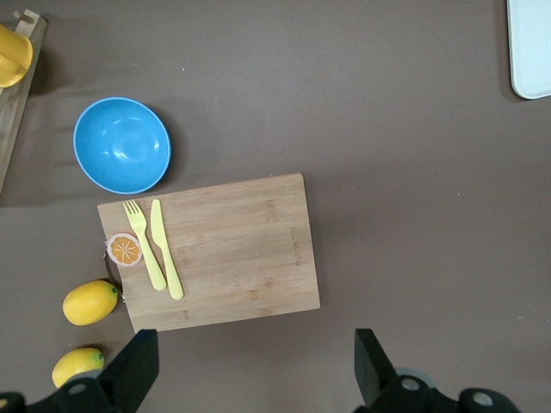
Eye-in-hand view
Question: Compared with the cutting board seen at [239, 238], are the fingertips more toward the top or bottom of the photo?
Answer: Bottom

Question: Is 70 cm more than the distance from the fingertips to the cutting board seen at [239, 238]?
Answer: Yes

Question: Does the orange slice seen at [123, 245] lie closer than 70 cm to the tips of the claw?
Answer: Yes

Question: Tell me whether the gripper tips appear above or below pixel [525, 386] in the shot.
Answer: Above

